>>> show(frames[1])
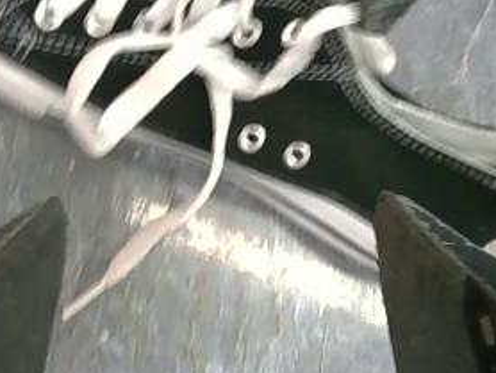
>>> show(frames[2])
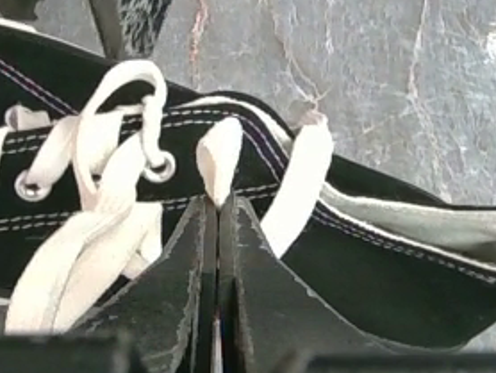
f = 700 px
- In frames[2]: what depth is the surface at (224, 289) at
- Looks like 10 centimeters.
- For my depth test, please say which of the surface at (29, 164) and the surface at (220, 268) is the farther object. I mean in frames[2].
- That's the surface at (29, 164).
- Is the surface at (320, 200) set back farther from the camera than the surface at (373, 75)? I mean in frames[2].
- No
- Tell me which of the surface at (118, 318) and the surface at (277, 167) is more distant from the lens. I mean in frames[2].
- The surface at (277, 167) is further away.
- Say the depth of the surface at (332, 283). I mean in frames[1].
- The surface at (332, 283) sits about 29 centimeters away.
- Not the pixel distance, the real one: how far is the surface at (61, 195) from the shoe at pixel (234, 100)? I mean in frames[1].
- Just about 8 centimeters.
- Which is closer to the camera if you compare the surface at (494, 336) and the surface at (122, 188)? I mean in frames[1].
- The surface at (494, 336), by the look of it.
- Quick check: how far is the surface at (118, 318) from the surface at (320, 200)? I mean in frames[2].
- About 12 centimeters.
